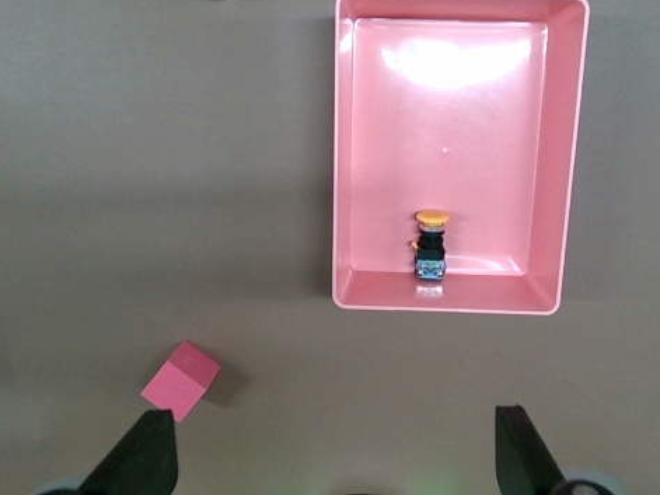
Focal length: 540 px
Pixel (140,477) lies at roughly 13.3cm from the camera.
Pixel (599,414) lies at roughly 69.7cm from the camera.
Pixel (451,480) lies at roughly 74.7cm from the camera.
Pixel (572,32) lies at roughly 50.3cm from the camera.
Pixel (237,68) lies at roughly 62.9cm from the camera.
